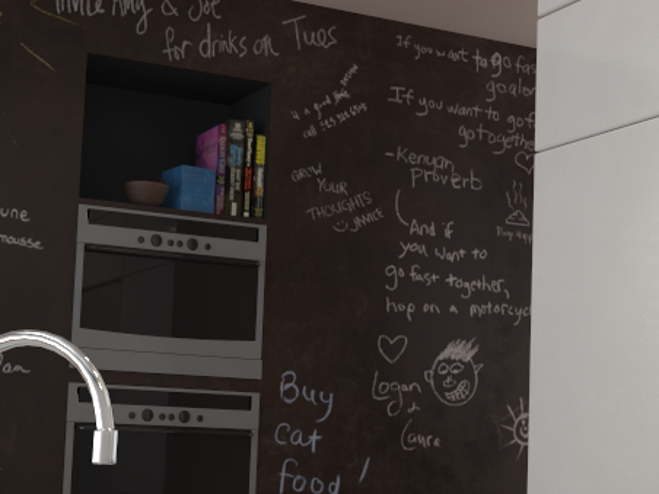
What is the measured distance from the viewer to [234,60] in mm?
3907

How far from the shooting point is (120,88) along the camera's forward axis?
4069mm

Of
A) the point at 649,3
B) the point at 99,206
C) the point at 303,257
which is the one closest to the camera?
the point at 649,3

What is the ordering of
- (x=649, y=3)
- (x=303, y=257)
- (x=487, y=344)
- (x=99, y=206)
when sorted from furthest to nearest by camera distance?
(x=487, y=344)
(x=303, y=257)
(x=99, y=206)
(x=649, y=3)

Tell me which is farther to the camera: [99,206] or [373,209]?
[373,209]

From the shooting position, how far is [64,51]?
12.0 feet

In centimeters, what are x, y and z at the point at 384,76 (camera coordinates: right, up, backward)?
(17, 54, -414)

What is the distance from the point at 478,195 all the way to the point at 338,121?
0.55 meters

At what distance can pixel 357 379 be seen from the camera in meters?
3.97

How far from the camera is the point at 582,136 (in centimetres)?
279

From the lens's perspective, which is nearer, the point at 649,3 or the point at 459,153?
the point at 649,3

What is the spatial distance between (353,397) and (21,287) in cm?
108

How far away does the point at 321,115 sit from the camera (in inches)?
158

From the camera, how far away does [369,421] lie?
398cm

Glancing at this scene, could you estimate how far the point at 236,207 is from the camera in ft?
12.7

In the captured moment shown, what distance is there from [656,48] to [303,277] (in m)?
1.59

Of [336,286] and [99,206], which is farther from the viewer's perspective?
[336,286]

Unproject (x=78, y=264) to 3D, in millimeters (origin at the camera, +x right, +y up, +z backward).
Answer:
(-705, -49, -3601)

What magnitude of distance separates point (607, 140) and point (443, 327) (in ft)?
5.00

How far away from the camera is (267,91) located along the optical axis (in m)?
3.98

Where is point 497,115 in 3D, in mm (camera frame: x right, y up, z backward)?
(555, 432, -4326)

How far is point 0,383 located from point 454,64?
1.81 metres

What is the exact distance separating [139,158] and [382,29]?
87 centimetres
